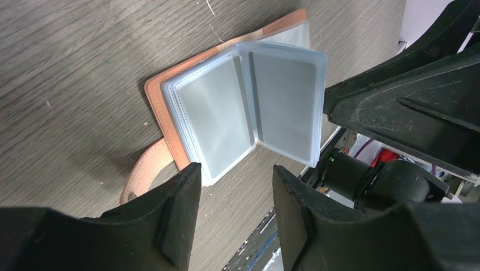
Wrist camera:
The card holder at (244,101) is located 6 cm from the end effector's fingertips.
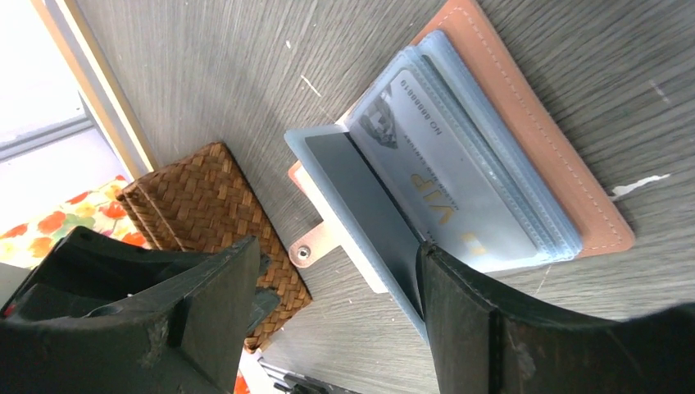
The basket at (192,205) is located 20 cm from the end effector's fingertips.
